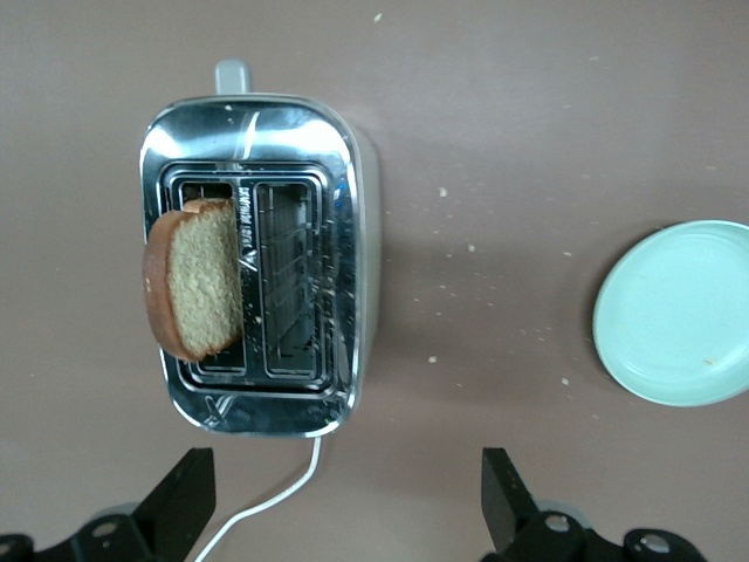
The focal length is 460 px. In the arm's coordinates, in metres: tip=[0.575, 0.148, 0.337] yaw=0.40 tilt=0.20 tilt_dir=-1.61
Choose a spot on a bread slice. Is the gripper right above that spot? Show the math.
Bread slice: at (191, 264)
Going straight down, the gripper lands at: (396, 259)
Offset right in the image ≈ -0.120 m
Offset up in the image ≈ 0.041 m
Image right, in the arm's axes = (cos(yaw), sin(yaw)) = (cos(0.40), sin(0.40)) = (0.921, 0.389)
Image up, in the arm's axes = (-sin(yaw), cos(yaw)) = (-0.389, 0.921)
Move = offset right * image right + offset up * image up = -0.120 * (0.921, 0.389) + 0.041 * (-0.389, 0.921) = (-0.126, -0.009) m
Target = tip + move = (0.575, 0.148) + (-0.126, -0.009) = (0.449, 0.139) m
Length of the move = sqrt((-0.126)^2 + (-0.009)^2) = 0.126 m
Lined up (within 0.02 m)? 0.126 >= 0.02, so no
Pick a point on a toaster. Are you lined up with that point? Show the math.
Toaster: at (295, 166)
Going straight down, the gripper lands at: (396, 259)
Offset right in the image ≈ -0.055 m
Offset up in the image ≈ 0.100 m
Image right, in the arm's axes = (cos(yaw), sin(yaw)) = (cos(0.40), sin(0.40)) = (0.921, 0.389)
Image up, in the arm's axes = (-sin(yaw), cos(yaw)) = (-0.389, 0.921)
Move = offset right * image right + offset up * image up = -0.055 * (0.921, 0.389) + 0.100 * (-0.389, 0.921) = (-0.090, 0.071) m
Target = tip + move = (0.575, 0.148) + (-0.090, 0.071) = (0.485, 0.219) m
Length of the move = sqrt((-0.090)^2 + 0.071^2) = 0.115 m
Lined up (within 0.02 m)? 0.115 >= 0.02, so no
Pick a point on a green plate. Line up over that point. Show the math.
Green plate: at (672, 305)
Going straight down, the gripper lands at: (396, 259)
Offset right in the image ≈ 0.291 m
Offset up in the image ≈ -0.047 m
Image right, in the arm's axes = (cos(yaw), sin(yaw)) = (cos(0.40), sin(0.40)) = (0.921, 0.389)
Image up, in the arm's axes = (-sin(yaw), cos(yaw)) = (-0.389, 0.921)
Move = offset right * image right + offset up * image up = 0.291 * (0.921, 0.389) + (-0.047) * (-0.389, 0.921) = (0.286, 0.070) m
Target = tip + move = (0.575, 0.148) + (0.286, 0.070) = (0.861, 0.218) m
Length of the move = sqrt(0.286^2 + 0.070^2) = 0.294 m
Already lined up (within 0.02 m)? 0.294 >= 0.02, so no
